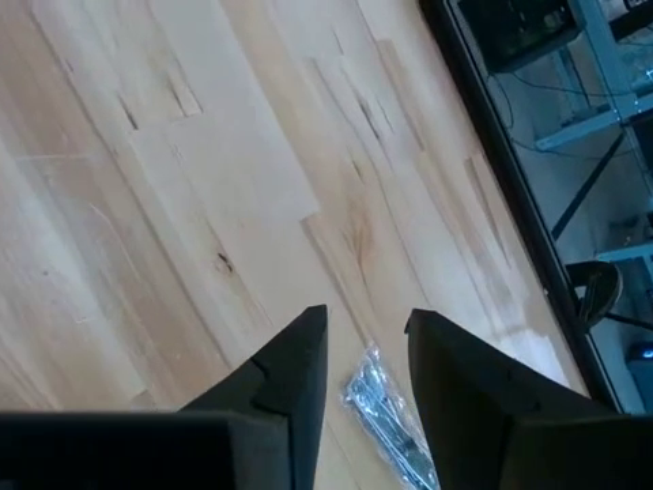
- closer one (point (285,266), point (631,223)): point (285,266)
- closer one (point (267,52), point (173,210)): point (173,210)
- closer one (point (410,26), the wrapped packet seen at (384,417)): the wrapped packet seen at (384,417)
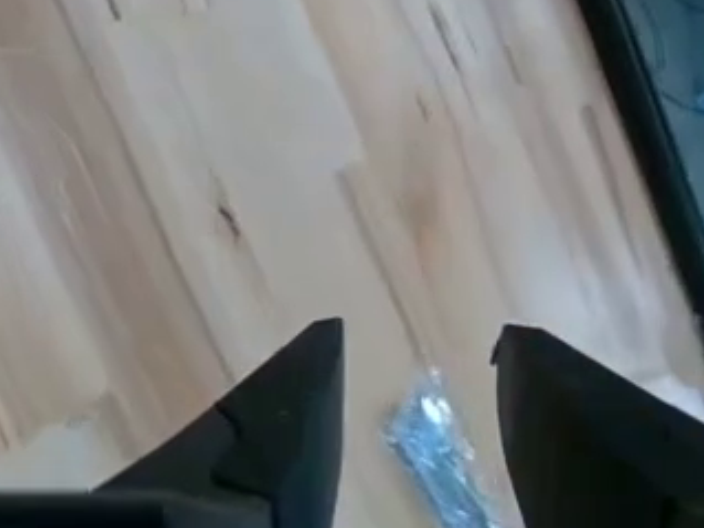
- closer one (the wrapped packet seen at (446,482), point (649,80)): the wrapped packet seen at (446,482)
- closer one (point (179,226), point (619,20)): point (179,226)
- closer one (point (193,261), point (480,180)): point (193,261)
